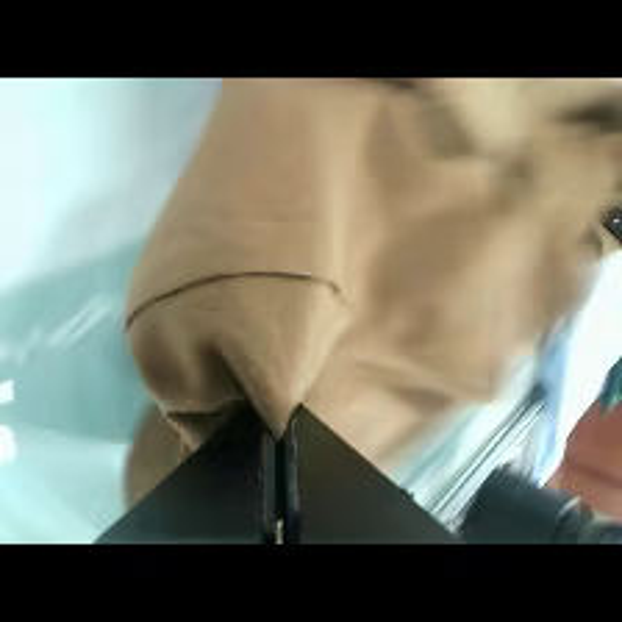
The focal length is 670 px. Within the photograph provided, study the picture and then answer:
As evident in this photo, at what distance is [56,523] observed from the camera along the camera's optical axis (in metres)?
0.246

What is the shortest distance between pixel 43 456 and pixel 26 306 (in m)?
0.058

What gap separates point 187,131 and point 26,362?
92mm

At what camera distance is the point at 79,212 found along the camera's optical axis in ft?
0.673

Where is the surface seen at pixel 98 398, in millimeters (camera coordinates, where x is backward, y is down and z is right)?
(-242, 28, -69)

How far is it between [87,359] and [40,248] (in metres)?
0.047

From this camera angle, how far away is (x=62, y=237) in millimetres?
204

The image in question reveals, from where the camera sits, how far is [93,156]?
0.200m

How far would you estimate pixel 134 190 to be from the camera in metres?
0.218

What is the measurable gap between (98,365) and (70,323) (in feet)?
0.073

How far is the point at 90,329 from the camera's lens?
22.7cm

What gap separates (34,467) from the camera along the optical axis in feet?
0.753

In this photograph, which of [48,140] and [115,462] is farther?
[115,462]

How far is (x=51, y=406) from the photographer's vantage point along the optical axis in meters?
0.226

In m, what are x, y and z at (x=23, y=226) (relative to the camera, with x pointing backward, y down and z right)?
(-0.192, -0.028, -0.077)

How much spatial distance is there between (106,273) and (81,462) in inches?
2.88

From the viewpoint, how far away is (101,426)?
0.247 metres

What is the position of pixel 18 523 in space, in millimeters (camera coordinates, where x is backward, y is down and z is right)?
(-232, 70, -95)

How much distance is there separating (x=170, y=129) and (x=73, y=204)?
0.041m
